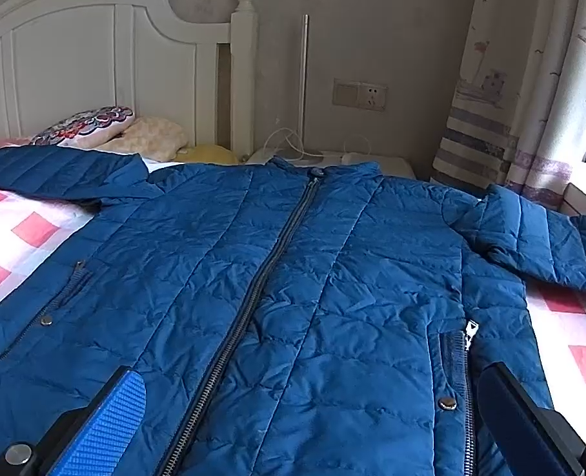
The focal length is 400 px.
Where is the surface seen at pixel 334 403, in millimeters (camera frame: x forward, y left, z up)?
(250, -27, -111)

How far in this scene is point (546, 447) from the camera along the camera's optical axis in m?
0.06

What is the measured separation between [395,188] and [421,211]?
7.8 centimetres

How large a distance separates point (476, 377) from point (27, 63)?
185.1cm

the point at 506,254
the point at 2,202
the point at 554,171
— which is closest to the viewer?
the point at 506,254

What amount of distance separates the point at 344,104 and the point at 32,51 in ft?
4.29

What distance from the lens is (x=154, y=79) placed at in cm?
130.0

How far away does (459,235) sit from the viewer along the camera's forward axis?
1.544 feet

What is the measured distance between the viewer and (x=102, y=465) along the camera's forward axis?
0.08 m

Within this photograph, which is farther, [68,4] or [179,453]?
[68,4]

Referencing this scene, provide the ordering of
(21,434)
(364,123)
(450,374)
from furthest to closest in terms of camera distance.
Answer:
(364,123)
(450,374)
(21,434)

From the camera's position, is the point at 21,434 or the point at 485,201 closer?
the point at 21,434

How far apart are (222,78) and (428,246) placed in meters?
1.08

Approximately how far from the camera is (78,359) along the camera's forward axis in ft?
0.90

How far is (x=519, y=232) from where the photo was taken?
0.45m

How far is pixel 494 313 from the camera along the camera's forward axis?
0.34 meters

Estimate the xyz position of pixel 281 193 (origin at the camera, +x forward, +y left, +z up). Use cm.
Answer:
(59.7, 1.7, 6.7)

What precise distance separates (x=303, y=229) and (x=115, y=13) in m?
1.27

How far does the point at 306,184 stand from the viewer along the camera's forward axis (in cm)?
62.7

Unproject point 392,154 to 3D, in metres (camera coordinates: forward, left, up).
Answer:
(1.360, -0.347, 0.296)

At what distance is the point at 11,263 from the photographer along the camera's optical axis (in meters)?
0.42

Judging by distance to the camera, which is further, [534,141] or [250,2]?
[250,2]

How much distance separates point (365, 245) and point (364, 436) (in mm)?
259
